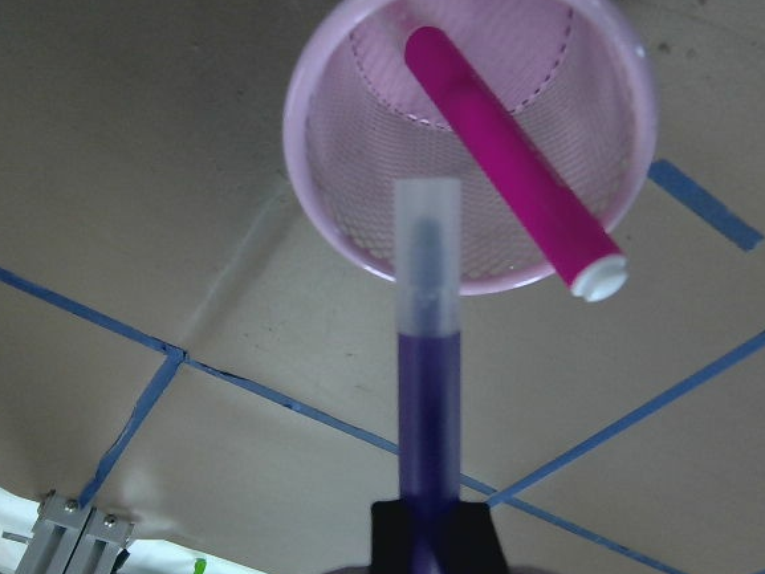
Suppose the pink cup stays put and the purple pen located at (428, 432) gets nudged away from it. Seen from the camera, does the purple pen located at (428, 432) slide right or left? right
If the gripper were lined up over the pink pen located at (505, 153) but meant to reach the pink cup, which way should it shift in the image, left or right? left
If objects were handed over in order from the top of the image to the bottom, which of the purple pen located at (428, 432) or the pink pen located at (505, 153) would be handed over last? the purple pen
